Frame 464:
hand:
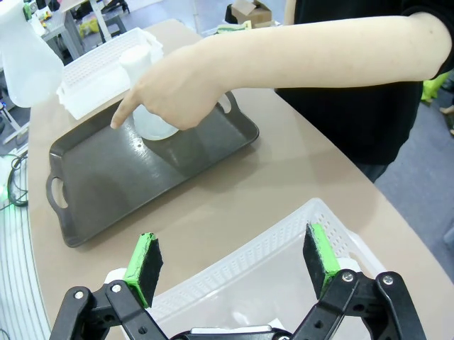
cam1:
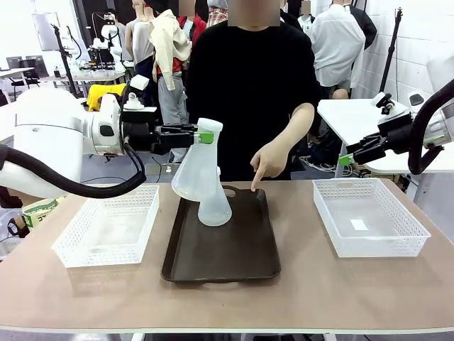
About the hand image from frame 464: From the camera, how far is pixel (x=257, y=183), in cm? 41.2cm
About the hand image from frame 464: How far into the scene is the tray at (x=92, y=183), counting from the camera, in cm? 44.5cm
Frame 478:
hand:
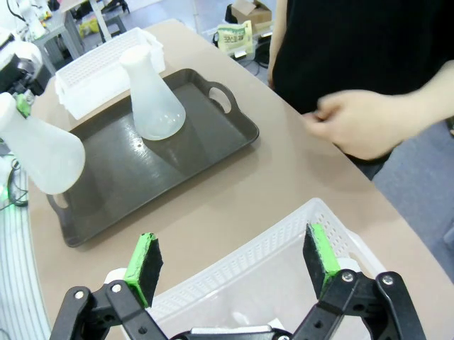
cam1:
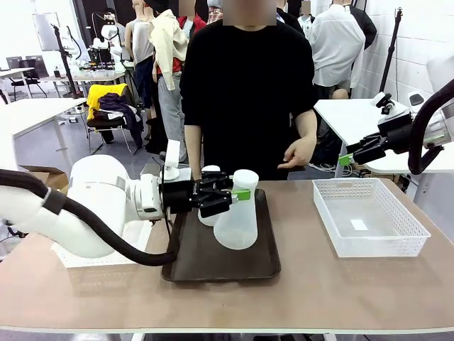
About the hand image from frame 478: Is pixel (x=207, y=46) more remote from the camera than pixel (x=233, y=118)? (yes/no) yes
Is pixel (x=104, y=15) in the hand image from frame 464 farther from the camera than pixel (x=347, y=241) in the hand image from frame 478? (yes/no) yes
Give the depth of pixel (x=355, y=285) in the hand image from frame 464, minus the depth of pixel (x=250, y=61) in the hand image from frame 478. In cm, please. -193.0cm
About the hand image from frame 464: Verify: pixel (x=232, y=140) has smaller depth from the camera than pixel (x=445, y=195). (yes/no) yes
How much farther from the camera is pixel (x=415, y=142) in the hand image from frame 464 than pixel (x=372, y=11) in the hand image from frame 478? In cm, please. 113.9cm
